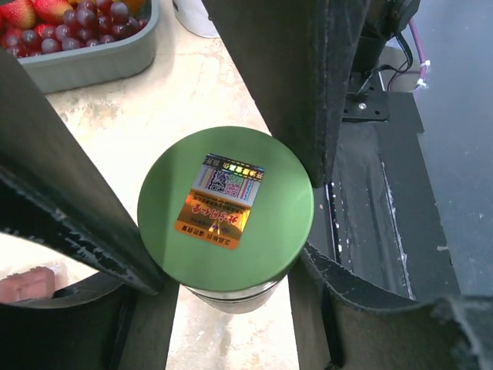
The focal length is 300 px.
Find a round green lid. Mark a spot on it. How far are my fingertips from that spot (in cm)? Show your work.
Where the fingertips would meet: at (234, 237), depth ≈ 14.8 cm
Round green lid: at (225, 206), depth ≈ 8.5 cm
Forward = object depth - fingertip depth = 8.5 - 14.8 = -6.3 cm
Right of the fingertips ≈ 0.1 cm
Down from the fingertips ≈ -1.9 cm
Total distance = √(forward² + right² + down²) = √((-6.3)² + 0.1² + (-1.9)²) = 6.6 cm
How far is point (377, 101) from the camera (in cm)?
37.9
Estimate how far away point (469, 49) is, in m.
0.440
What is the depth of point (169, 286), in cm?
11.3
